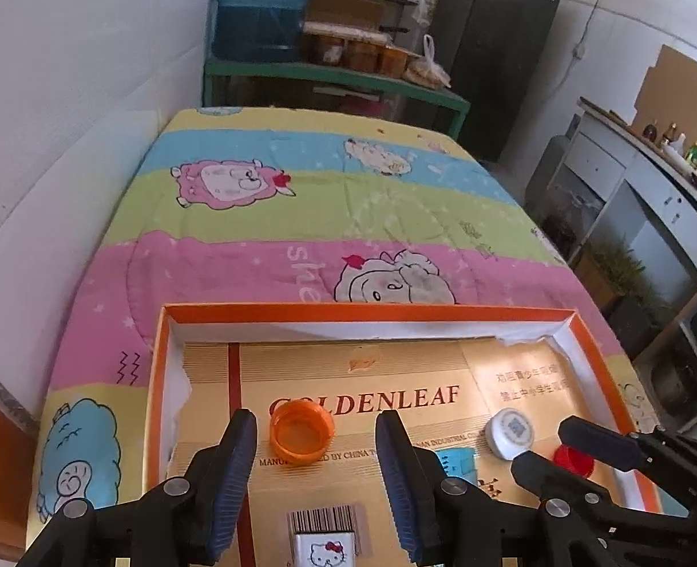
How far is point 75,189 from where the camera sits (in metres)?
0.204

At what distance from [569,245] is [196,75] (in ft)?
4.963

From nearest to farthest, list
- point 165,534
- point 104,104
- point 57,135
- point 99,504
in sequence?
point 165,534 < point 99,504 < point 57,135 < point 104,104

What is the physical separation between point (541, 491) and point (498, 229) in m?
0.313

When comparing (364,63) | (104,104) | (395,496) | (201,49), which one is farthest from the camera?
(364,63)

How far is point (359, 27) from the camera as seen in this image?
0.902 m

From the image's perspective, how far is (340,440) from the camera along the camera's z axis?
0.536ft

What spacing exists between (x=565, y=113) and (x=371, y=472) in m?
2.373

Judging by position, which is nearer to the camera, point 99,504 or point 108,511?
point 108,511

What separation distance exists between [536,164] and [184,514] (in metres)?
2.455

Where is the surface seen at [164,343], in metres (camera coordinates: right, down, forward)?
(-0.090, 0.028, 0.154)

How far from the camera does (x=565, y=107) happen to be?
1703 millimetres

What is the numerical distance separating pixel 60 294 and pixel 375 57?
42.46 inches

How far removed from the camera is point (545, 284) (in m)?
0.331

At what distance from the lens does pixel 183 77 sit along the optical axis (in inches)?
21.84

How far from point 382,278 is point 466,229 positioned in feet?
0.494

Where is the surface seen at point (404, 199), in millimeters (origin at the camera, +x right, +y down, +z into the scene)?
(61, -92, 373)

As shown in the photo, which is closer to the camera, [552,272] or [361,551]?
[361,551]

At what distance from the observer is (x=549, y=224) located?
1.471m

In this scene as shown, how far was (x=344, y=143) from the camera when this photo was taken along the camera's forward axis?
17.99 inches

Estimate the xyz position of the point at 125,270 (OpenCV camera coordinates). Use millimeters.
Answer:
(-157, -13, 215)

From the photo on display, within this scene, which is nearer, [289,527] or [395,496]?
[395,496]

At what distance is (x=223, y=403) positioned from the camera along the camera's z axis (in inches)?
6.44
